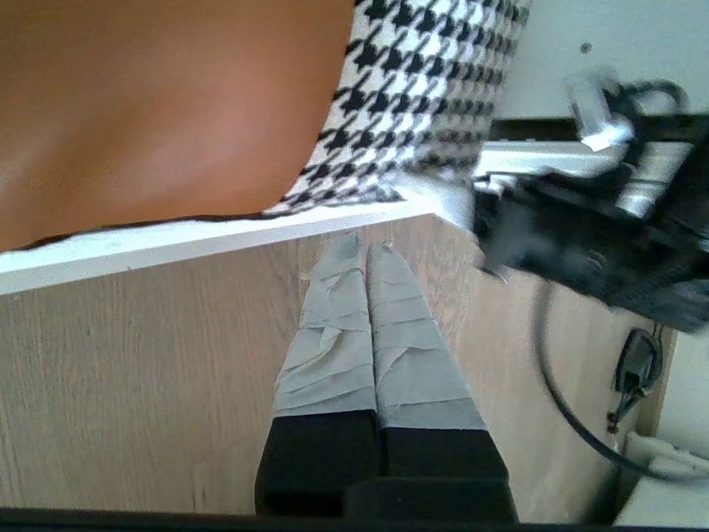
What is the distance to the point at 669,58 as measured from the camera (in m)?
0.491

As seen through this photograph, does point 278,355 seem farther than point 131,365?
Yes

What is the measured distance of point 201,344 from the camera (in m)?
0.465

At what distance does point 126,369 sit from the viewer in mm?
406

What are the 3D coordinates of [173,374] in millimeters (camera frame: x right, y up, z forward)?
(-172, -104, 443)

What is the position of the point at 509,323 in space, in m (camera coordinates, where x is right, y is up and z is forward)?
(0.334, -0.125, 1.072)

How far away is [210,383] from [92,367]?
123 mm

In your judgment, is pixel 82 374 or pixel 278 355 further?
pixel 278 355

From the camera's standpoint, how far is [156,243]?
1.096 feet

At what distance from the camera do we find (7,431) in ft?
1.107

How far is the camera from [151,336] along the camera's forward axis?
42.1cm

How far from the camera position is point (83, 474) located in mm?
386

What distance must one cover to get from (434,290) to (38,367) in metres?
0.588

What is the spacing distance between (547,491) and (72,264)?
1486 millimetres

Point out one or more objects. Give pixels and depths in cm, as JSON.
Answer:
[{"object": "white bottom board", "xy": [136, 247], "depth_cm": 32.3}]

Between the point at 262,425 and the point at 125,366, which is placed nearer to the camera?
the point at 125,366

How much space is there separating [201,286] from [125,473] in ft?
0.600

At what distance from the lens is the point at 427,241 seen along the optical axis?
766 millimetres
